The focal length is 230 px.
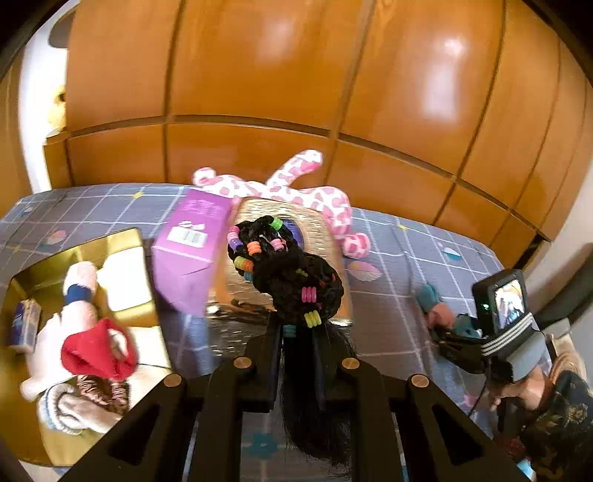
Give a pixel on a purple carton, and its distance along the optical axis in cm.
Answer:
(193,245), 19.5 cm

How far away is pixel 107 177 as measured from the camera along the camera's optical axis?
443 mm

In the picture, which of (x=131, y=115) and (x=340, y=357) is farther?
(x=131, y=115)

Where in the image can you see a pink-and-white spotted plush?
[300, 196]

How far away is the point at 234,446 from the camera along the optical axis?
0.043m

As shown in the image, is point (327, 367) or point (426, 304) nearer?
point (327, 367)

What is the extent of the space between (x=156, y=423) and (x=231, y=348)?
0.141 meters

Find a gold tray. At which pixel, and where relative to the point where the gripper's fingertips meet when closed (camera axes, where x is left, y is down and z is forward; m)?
(122, 241), offset (0.248, -0.059, 0.130)

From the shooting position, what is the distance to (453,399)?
0.209 metres

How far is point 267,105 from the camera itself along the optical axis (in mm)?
388

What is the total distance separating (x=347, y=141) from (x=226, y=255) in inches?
16.21

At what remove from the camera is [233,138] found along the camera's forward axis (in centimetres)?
43.4

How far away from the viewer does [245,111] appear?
0.394m

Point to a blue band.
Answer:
[80, 290]

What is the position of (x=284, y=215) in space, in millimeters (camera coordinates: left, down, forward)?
(10, -46, 244)

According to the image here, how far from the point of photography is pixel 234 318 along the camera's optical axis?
154 millimetres

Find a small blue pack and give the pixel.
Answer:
[24,326]

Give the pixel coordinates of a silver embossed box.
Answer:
[330,230]

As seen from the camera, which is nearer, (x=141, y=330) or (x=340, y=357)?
(x=340, y=357)

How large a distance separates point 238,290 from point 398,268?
33.3 centimetres

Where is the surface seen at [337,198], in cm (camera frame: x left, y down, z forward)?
(-5.9, -8.2, 30.2)

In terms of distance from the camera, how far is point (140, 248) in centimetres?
27.5

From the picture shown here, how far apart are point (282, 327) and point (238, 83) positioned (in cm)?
46.7
